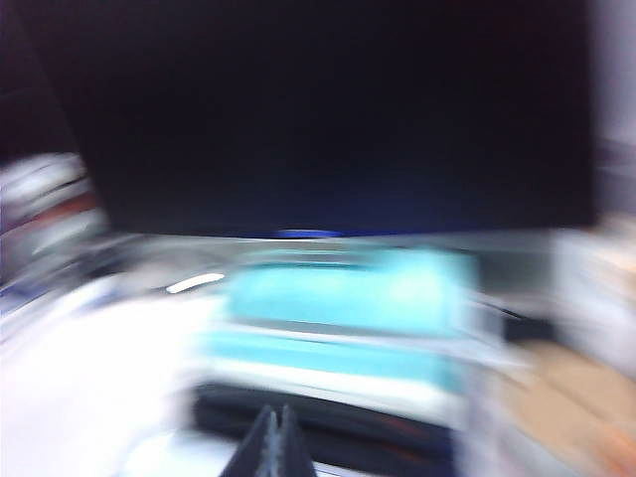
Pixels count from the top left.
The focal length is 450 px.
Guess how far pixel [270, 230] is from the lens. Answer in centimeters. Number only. 44.2
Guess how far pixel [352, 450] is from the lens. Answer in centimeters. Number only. 40.4
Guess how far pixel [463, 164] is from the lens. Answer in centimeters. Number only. 35.7
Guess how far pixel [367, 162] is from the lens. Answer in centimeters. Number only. 37.9
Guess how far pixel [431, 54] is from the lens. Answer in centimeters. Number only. 32.7
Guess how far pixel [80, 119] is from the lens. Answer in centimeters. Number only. 44.3
